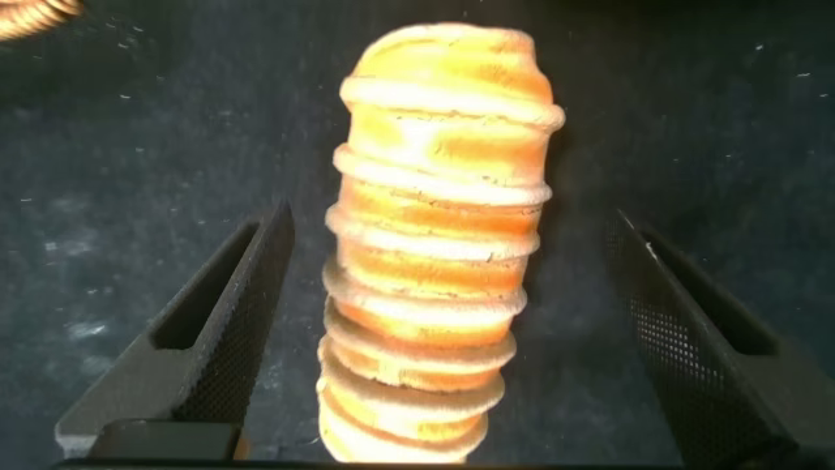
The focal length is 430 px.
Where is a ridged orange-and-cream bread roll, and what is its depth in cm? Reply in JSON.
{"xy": [433, 217], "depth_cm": 10.9}
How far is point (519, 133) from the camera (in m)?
0.11
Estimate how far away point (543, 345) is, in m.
0.15
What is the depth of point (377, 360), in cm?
11.7
